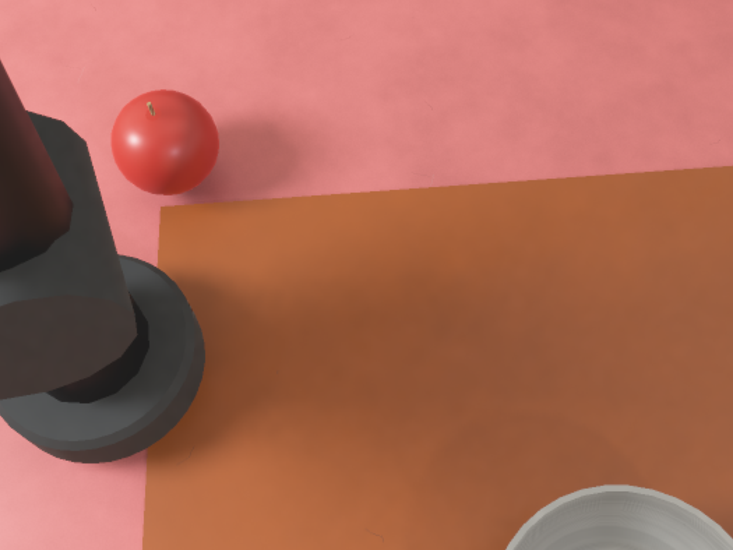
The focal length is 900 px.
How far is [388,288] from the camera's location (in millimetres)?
536

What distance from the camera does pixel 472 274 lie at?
537 millimetres

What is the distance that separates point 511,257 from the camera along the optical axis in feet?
1.775

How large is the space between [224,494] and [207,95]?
26.9 centimetres

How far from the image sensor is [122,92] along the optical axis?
611mm

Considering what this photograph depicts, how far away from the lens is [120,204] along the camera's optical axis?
57.2cm

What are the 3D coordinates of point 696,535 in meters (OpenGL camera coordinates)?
(0.159, -0.126, -0.436)

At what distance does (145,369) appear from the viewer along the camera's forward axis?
1.584 feet

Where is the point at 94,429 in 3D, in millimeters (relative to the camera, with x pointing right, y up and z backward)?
(-141, -80, -470)

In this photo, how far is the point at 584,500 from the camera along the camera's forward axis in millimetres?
438

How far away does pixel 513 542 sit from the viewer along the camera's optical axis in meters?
0.423

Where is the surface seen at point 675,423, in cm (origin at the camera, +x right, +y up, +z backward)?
(16.9, -8.1, -49.3)

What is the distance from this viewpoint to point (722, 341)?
512 millimetres
